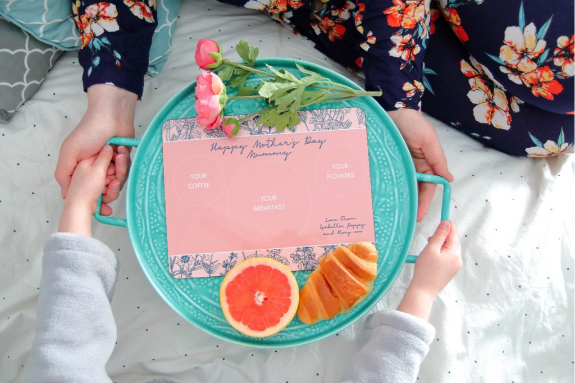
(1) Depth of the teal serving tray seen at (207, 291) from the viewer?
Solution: About 29.1 in.
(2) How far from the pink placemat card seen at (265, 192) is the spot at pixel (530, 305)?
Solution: About 18.2 in.
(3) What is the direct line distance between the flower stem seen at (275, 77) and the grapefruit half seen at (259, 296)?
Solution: About 11.5 in.
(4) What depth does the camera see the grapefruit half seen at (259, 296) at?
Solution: About 26.7 in.
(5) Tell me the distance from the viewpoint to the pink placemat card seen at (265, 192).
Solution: About 29.1 in.
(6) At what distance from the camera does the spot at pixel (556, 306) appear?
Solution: About 33.1 in.
